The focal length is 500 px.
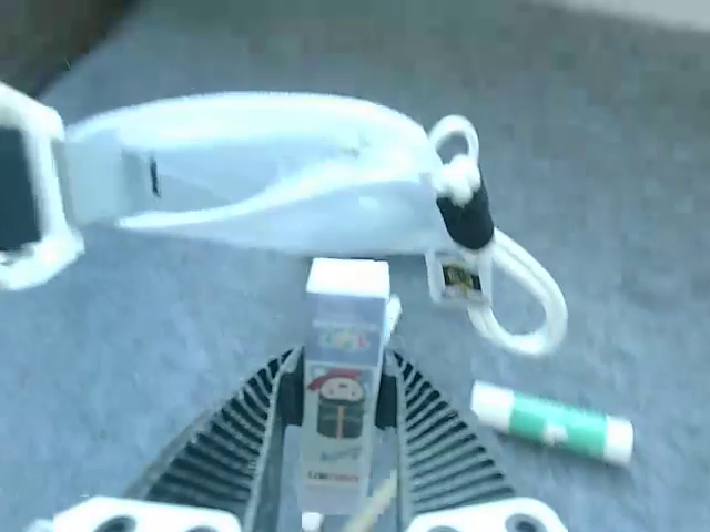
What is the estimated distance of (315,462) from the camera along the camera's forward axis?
13.5 centimetres

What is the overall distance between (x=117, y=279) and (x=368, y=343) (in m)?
0.35

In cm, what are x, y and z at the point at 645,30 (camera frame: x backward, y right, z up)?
(-39.6, 21.9, 18.6)

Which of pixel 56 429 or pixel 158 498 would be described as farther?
pixel 56 429

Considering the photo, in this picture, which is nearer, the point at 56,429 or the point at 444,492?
the point at 444,492

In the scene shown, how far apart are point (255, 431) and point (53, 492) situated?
307mm

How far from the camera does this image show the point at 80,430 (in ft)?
1.12

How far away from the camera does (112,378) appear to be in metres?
0.36

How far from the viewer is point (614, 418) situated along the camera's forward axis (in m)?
0.27

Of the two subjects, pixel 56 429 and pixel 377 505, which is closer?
pixel 377 505

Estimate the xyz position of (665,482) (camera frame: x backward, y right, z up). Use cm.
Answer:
(-25.0, 14.8, -10.8)

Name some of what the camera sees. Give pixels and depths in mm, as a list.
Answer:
- rectangular block [346, 299]: 116 mm

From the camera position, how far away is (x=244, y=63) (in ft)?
1.63

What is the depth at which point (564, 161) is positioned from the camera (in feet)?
1.17

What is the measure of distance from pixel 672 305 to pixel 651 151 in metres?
0.12

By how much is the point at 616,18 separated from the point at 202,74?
381mm

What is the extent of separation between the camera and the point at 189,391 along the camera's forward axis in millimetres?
337

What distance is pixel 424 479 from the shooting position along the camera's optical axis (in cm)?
9.0
